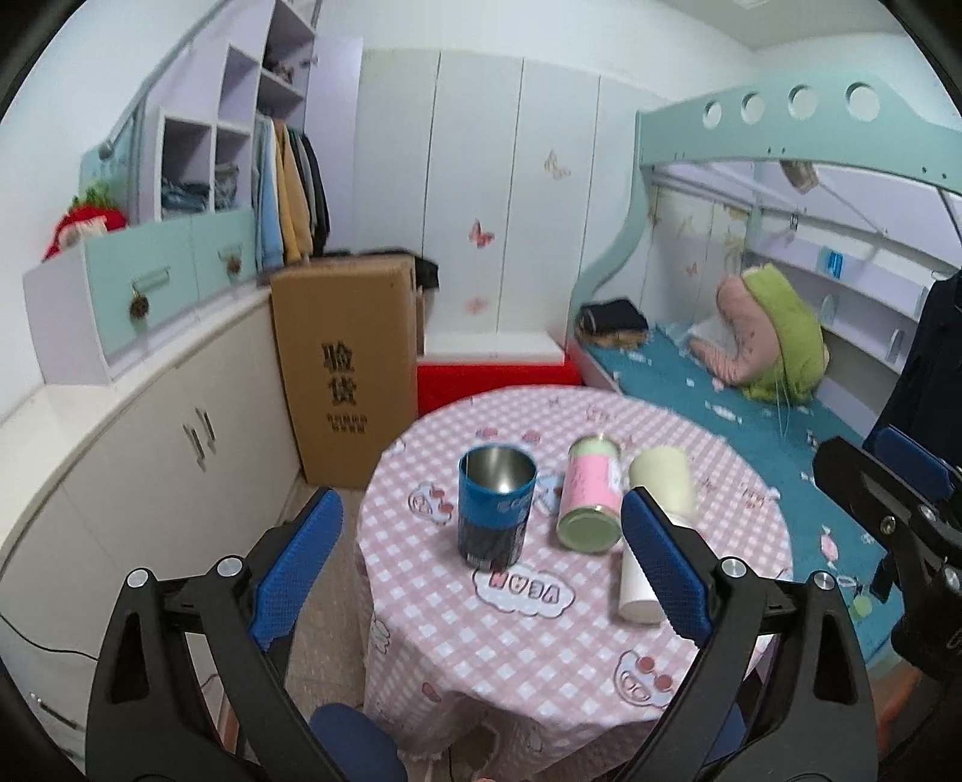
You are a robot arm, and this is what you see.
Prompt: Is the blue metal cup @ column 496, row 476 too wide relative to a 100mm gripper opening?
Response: Nope

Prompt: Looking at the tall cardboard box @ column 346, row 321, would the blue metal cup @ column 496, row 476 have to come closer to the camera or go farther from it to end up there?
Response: farther

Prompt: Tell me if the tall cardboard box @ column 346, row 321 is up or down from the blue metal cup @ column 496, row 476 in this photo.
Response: up

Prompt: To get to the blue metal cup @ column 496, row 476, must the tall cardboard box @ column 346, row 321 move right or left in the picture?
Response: right

